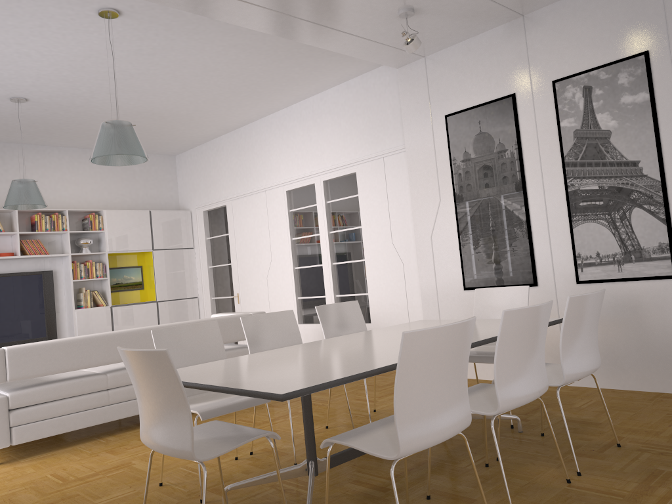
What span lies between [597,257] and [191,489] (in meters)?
3.59

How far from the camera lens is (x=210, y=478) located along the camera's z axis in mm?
3530

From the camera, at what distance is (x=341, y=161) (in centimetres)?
724

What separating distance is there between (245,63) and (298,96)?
1.39 meters

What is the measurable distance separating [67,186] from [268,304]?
3622 millimetres

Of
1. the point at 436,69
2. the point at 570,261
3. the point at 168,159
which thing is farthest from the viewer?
the point at 168,159

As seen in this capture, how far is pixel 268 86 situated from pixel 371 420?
4421 millimetres

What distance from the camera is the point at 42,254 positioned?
27.0ft

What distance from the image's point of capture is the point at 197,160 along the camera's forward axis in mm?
9690

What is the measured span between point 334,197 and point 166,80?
2.43 meters

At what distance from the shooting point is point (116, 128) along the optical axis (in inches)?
182

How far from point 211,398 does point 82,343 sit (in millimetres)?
1662

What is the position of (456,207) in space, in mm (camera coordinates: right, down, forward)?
(1208, -322, 5837)

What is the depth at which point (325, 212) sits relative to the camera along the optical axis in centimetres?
748

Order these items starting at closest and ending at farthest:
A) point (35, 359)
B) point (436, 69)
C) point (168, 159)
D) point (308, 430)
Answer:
1. point (308, 430)
2. point (35, 359)
3. point (436, 69)
4. point (168, 159)

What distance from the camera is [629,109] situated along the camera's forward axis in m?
4.62

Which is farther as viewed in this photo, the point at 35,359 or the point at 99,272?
the point at 99,272

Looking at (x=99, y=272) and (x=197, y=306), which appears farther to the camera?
(x=197, y=306)

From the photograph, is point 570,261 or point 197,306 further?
point 197,306

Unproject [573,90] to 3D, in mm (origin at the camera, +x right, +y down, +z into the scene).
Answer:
(2019, -1270, 4938)

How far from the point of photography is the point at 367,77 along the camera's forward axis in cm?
689

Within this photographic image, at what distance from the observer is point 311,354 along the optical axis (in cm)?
331

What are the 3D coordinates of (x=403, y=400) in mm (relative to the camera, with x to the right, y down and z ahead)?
(254, 602, 2179)
